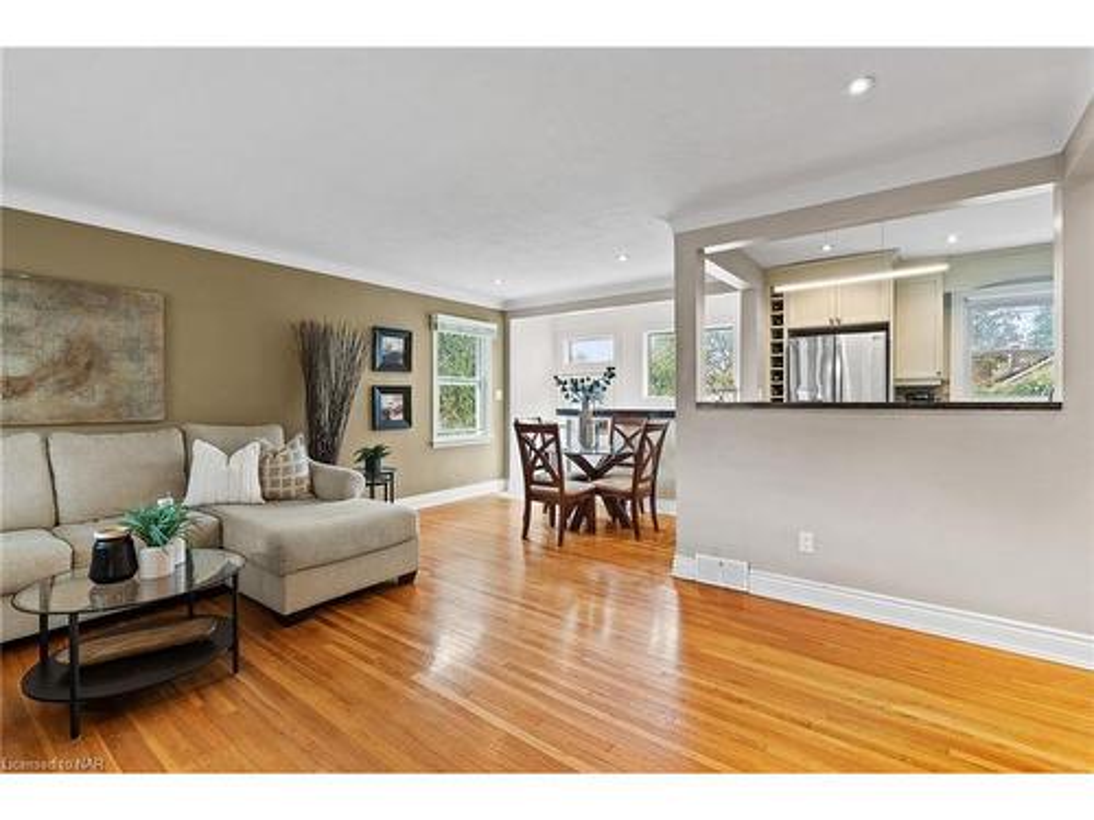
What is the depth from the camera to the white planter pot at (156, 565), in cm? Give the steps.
Edges: (138, 563), (173, 563)
Actual size across the line of sight ≈ 14.7 cm
Apparent size = 173 - 138 = 35 px
Focal length ≈ 520 px
Depth = focal length · actual size / apparent size = 520 · 14.7 / 35 = 218.4 cm
